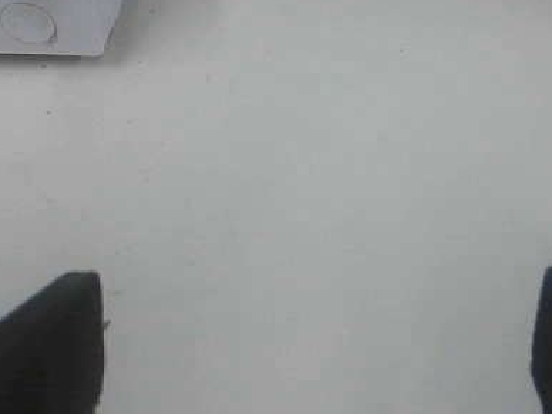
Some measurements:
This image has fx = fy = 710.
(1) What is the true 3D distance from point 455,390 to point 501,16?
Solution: 33.1 cm
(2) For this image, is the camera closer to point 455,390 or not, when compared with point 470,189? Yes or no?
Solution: yes
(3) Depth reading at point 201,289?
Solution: 42.5 cm
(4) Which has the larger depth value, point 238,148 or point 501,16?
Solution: point 501,16
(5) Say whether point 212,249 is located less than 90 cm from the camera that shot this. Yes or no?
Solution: yes
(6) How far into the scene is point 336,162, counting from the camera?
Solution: 48.1 cm
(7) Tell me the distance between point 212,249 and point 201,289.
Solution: 2.8 cm
